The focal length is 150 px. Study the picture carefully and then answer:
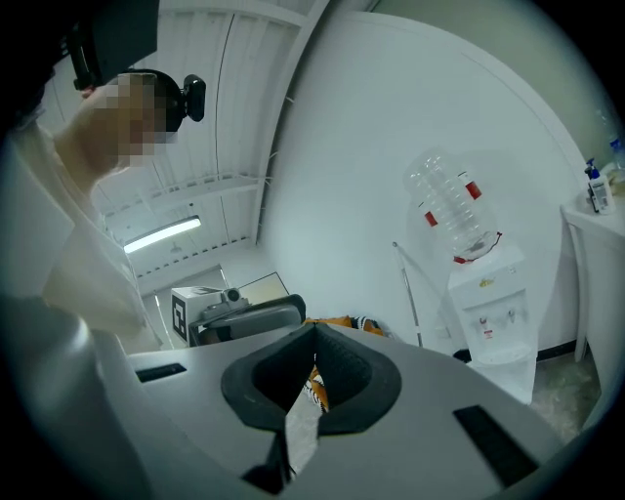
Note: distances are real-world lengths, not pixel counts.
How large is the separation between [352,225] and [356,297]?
683mm

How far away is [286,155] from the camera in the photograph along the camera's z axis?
1502 mm

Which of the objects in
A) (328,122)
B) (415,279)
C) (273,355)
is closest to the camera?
(273,355)

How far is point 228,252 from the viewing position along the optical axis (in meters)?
3.294

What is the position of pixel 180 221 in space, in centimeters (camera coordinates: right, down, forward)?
(-177.1, -39.4, 150.7)

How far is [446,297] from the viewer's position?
2.231 feet

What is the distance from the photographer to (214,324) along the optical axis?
13.2 centimetres

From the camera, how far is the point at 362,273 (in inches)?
46.72

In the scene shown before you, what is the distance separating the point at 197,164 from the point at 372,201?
1.973m

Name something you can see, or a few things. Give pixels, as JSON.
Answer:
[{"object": "clear bottle", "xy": [451, 211]}, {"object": "white water dispenser", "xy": [493, 312]}]

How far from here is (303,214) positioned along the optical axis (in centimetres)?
161.7

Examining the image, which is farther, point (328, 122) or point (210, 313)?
point (328, 122)

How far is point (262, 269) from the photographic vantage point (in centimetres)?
327.2

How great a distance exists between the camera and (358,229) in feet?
3.544

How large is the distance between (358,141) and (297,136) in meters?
0.764

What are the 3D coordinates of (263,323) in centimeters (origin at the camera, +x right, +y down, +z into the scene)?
(-5.0, 7.0, 12.9)

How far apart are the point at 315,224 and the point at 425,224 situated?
100.3cm

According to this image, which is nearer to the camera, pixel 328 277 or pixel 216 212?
pixel 328 277
